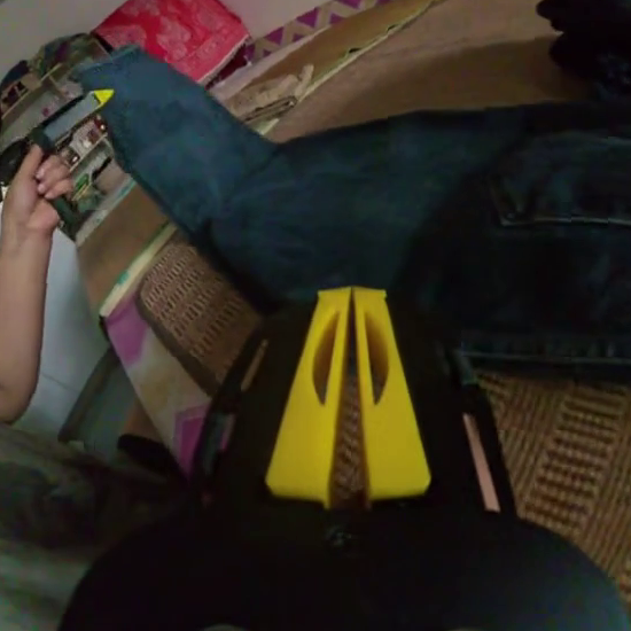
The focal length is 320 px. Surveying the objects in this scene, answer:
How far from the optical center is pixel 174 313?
47.4 centimetres

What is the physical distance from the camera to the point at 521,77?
13.68 inches

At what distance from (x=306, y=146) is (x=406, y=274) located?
368mm

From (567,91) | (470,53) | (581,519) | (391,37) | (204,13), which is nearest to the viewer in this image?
(581,519)

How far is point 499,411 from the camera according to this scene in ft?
0.60

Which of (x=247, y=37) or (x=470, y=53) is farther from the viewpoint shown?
(x=247, y=37)

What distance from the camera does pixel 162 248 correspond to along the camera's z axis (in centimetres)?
64.1

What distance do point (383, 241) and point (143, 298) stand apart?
1.539 ft

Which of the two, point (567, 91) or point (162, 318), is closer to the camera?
point (567, 91)

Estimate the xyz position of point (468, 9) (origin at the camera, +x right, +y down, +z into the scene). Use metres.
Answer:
(0.470, -0.987, 0.680)

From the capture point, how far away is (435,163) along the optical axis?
31.8cm

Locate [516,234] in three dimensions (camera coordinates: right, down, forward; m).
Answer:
(0.141, -0.056, 0.196)

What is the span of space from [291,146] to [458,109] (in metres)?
0.30

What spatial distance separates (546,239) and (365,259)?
162 mm

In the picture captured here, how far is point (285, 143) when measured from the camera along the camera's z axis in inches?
22.46

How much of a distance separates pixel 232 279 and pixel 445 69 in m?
0.55

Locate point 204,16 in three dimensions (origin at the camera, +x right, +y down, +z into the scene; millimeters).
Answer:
(-1045, -2516, 1988)

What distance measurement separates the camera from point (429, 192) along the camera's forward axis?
0.30m

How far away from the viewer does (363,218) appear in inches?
13.12

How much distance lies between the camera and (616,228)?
143 mm

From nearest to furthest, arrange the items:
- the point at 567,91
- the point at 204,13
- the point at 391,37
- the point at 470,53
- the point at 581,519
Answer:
the point at 581,519
the point at 567,91
the point at 470,53
the point at 391,37
the point at 204,13

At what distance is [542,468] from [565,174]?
20.8cm
